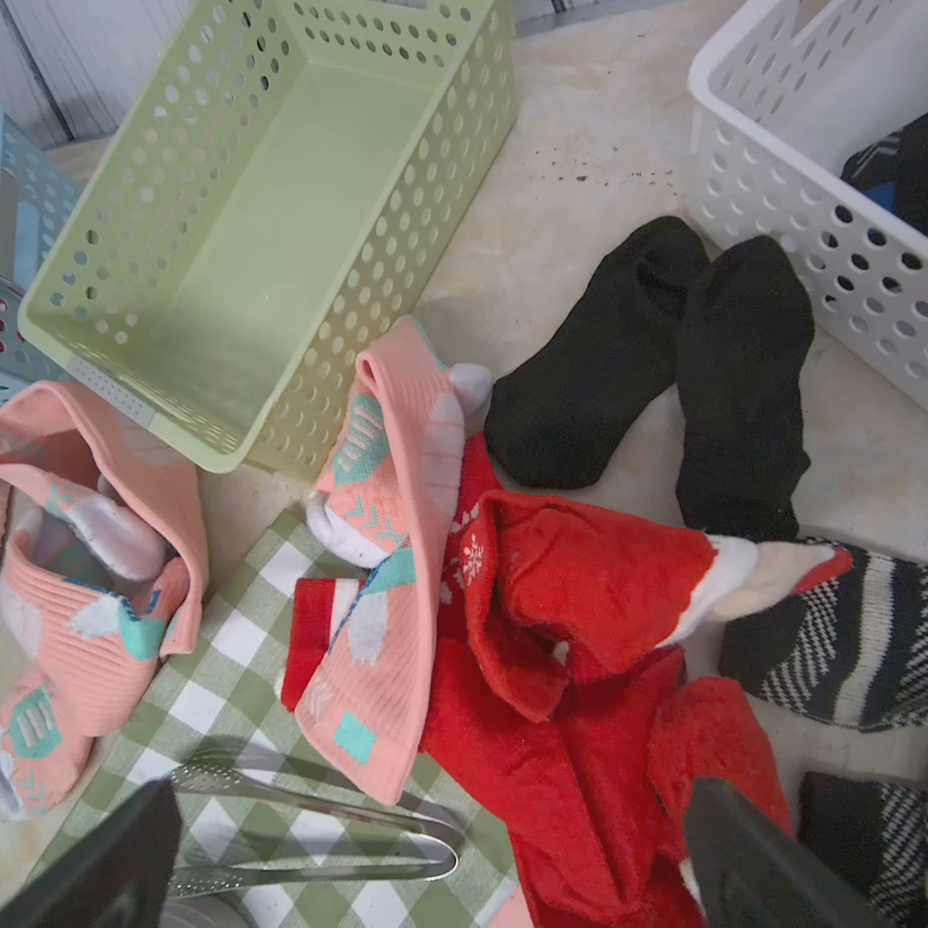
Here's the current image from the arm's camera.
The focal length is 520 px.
Question: What's the left-right separation from the fingertips to the white perforated basket at [909, 322]?
Answer: right: 18.8 centimetres

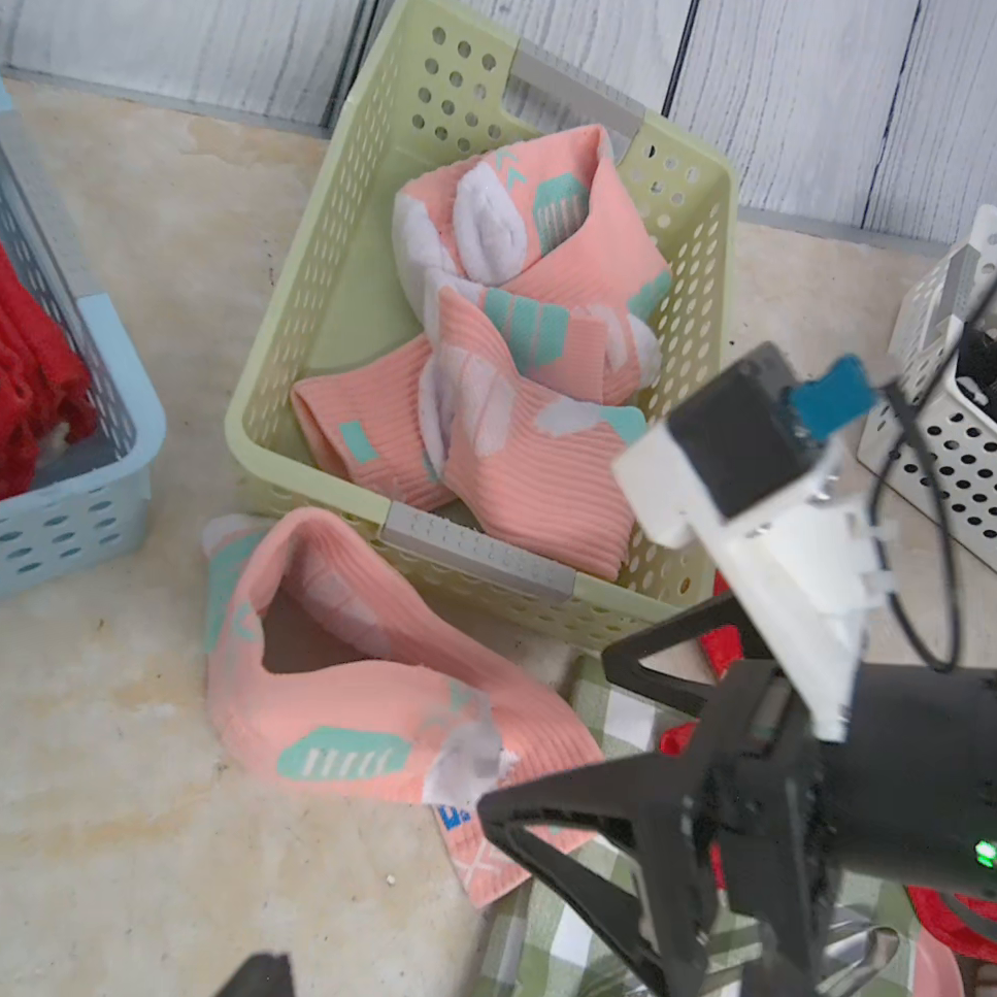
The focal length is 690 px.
Question: What's the left-right separation from the fingertips to the salmon-pink sock at [341, 677]?
Answer: left: 5.1 centimetres

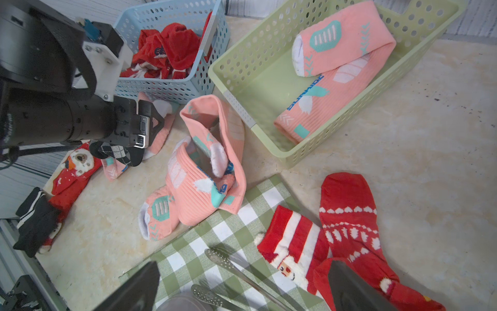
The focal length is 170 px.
Question: What's the left-right separation from the fingertips to the checked cloth at [223, 223]?
Answer: left: 3.5 centimetres

